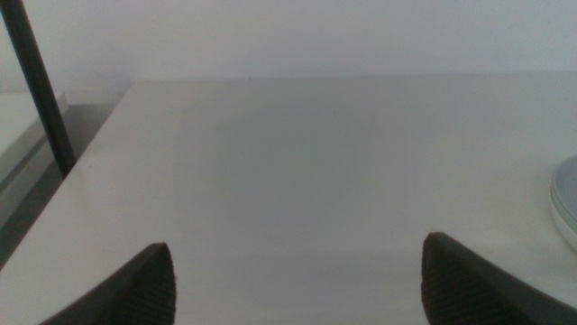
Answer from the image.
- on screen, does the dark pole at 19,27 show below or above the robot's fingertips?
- Above.
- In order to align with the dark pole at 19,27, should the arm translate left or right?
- Left.
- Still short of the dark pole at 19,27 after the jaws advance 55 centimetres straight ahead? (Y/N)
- N.
